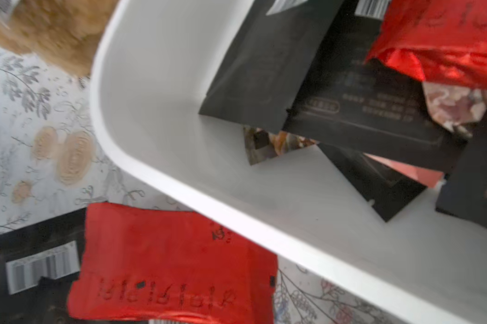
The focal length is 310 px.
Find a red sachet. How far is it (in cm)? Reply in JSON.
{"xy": [165, 264], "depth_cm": 14.3}
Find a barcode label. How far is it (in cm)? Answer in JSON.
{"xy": [55, 263], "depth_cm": 16.4}
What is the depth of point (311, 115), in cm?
13.1
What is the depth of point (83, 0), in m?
0.161
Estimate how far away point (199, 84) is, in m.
0.184
